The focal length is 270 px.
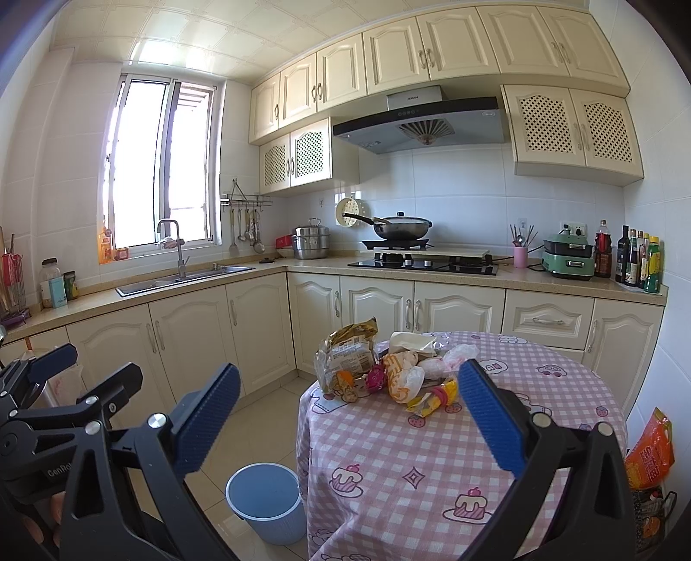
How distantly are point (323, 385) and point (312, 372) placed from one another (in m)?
1.303

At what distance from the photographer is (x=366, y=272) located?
1.277 m

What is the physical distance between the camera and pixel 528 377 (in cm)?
40.6

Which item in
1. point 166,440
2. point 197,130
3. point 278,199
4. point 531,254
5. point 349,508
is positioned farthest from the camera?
point 278,199

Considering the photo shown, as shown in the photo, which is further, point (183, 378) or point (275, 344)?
point (275, 344)

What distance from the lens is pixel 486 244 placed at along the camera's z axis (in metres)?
1.425

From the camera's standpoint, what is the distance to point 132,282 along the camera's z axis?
49.18 inches

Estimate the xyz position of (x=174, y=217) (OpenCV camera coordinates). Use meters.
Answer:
(-1.265, -0.522, 1.586)

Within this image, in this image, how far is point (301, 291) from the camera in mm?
1564

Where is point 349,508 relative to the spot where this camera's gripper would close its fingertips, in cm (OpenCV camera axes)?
(0.0, 20.7, 9.3)

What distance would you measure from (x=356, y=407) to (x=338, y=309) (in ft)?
3.420

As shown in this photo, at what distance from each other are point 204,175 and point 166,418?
7.153ft

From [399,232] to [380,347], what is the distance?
90.8cm

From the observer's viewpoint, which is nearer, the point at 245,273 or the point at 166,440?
the point at 166,440

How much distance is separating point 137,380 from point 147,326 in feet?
3.604

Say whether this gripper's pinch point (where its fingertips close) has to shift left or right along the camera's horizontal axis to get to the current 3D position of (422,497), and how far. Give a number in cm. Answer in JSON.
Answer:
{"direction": "right", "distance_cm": 7.8}

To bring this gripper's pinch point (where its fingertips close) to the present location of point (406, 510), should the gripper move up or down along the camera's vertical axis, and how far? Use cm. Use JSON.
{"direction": "down", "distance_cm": 19.0}

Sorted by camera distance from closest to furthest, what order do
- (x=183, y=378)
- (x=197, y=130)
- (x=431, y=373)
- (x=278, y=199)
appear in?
(x=431, y=373), (x=183, y=378), (x=197, y=130), (x=278, y=199)

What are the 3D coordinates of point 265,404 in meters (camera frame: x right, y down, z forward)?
(-0.497, 0.696, 1.438)

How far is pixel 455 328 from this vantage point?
1078 millimetres

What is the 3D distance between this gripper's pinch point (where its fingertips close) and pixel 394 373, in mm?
311

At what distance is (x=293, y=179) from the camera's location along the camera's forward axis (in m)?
1.785

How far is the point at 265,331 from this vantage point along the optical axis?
150.0cm

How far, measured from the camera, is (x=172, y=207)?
5.099ft

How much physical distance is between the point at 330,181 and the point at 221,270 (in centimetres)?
92.5

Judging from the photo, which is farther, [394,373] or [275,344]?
[275,344]

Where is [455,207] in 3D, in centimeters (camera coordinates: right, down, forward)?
(66.1, -50.0, 149.4)
